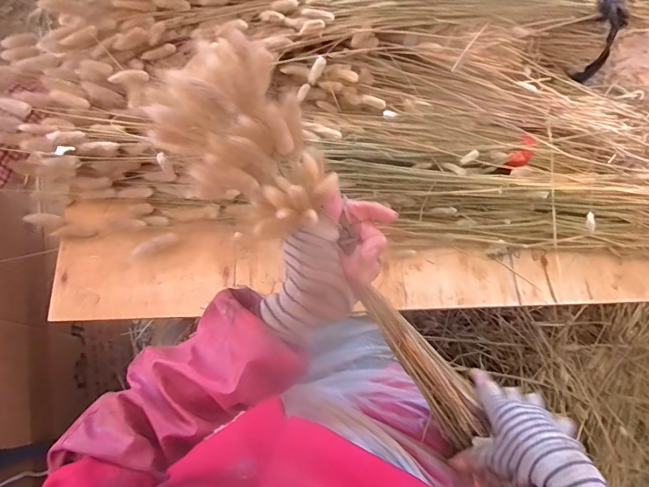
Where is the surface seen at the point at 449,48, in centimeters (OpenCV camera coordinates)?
(15.9, -25.0, 54.0)

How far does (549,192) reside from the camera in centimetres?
52.8

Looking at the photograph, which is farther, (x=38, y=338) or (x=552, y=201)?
(x=38, y=338)

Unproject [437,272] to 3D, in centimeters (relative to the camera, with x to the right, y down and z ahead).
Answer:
(14.9, 3.9, 55.9)

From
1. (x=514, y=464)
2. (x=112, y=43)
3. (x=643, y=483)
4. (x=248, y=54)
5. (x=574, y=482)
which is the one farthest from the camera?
(x=643, y=483)

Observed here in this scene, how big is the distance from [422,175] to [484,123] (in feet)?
0.346

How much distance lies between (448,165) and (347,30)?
20.9 centimetres

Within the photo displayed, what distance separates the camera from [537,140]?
523 mm

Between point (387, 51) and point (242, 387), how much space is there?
1.490 ft

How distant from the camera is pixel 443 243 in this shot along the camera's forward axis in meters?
0.560

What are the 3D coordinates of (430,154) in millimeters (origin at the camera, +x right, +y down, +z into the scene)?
(136, -113, 539)

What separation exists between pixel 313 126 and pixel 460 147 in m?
0.190

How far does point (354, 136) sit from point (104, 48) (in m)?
0.327

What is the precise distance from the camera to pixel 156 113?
0.291 meters

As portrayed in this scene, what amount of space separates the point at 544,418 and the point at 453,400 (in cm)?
8.1

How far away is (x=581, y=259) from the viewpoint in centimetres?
57.0

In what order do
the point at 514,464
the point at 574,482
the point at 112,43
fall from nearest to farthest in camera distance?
the point at 574,482, the point at 514,464, the point at 112,43

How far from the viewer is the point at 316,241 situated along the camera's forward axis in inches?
13.02

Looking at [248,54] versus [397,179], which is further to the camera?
[397,179]

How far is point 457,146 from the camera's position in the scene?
0.541 meters

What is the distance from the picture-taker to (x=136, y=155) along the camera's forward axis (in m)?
0.538

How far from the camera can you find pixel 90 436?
12.58 inches

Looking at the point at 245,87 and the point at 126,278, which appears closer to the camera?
the point at 245,87
